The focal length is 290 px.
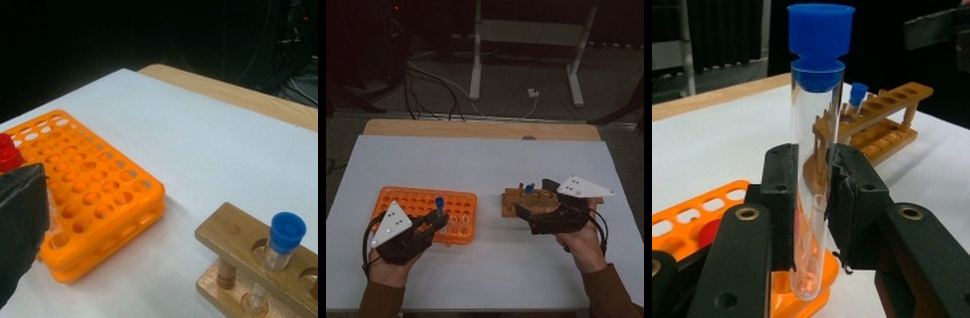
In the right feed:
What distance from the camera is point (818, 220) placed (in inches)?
3.54

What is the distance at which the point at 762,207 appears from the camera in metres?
0.074

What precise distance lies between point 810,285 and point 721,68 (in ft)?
8.669

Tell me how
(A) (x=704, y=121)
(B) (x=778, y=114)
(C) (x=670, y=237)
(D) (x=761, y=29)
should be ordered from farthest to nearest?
(D) (x=761, y=29) → (B) (x=778, y=114) → (A) (x=704, y=121) → (C) (x=670, y=237)

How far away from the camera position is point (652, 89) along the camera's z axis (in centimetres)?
195.8

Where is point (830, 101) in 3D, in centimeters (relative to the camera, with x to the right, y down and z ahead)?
(0.4, -1.4, 7.0)

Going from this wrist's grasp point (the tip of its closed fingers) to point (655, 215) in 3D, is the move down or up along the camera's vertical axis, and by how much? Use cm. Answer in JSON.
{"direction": "down", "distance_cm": 3.6}

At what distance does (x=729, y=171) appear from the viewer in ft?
1.140

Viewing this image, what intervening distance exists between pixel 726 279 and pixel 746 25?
2718 mm

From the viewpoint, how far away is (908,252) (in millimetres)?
61

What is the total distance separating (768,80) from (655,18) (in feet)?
5.309

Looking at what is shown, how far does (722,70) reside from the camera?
2.452 m

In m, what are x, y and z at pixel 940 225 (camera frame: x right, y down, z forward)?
(0.030, 0.015, 0.069)

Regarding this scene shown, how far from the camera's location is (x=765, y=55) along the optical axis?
2.755 metres

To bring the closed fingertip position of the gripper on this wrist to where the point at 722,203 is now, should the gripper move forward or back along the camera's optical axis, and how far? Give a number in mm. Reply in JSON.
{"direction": "forward", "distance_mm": 187}

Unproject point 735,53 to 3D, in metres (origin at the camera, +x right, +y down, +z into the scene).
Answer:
(-0.674, -0.928, 2.480)

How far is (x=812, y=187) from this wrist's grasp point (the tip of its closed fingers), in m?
0.031

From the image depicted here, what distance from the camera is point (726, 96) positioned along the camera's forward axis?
0.579 m

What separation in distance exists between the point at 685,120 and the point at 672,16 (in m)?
1.870

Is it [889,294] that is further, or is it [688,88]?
[688,88]

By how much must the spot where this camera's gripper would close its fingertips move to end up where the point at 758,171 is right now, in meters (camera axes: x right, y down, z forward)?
(-0.065, 0.008, 0.241)

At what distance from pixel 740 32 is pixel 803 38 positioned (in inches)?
104.63

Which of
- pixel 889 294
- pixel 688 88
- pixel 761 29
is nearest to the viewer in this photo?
pixel 889 294

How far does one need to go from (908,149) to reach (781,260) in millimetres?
403

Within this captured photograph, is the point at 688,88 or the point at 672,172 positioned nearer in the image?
the point at 672,172

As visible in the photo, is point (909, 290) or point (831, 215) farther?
point (831, 215)

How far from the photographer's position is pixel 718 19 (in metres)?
2.220
